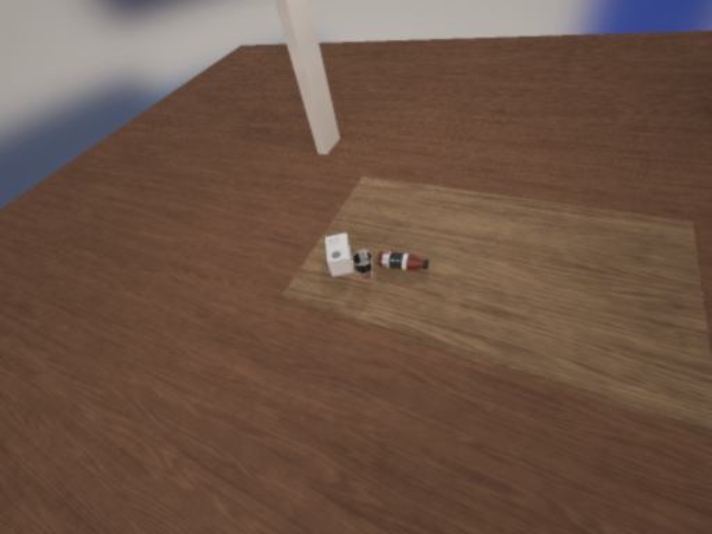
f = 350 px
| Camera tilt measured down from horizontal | 49 deg |
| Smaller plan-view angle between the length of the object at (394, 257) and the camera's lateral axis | 18 deg |
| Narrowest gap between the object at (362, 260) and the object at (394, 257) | 1.8 centimetres |
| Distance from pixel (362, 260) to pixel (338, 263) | 7.3 centimetres |
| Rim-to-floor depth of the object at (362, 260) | 8.1 centimetres |
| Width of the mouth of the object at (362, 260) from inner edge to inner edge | 5.7 centimetres |
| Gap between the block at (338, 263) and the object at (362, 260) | 1.4 centimetres |
